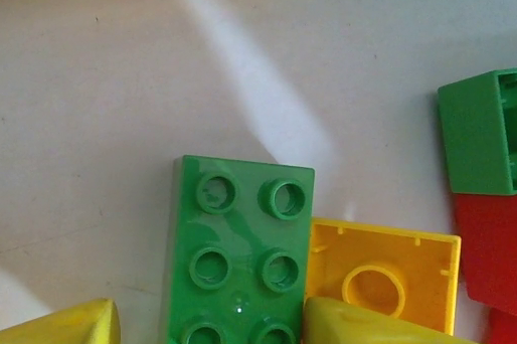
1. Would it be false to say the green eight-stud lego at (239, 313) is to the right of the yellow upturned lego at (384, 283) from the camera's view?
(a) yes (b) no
a
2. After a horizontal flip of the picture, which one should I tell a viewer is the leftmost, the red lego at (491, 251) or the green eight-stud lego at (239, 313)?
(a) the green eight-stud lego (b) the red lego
b
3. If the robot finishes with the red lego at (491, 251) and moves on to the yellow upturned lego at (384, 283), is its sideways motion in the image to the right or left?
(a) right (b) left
b
